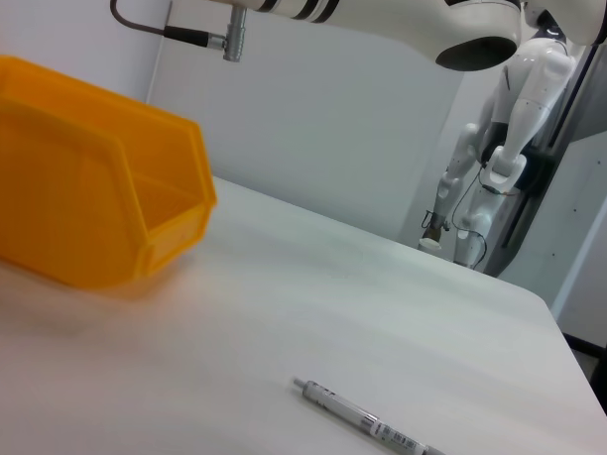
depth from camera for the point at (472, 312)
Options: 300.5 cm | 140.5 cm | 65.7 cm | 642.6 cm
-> 65.7 cm
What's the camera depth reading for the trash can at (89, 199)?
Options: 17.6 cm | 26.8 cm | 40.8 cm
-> 40.8 cm
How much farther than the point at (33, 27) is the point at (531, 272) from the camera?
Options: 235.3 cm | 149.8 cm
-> 149.8 cm
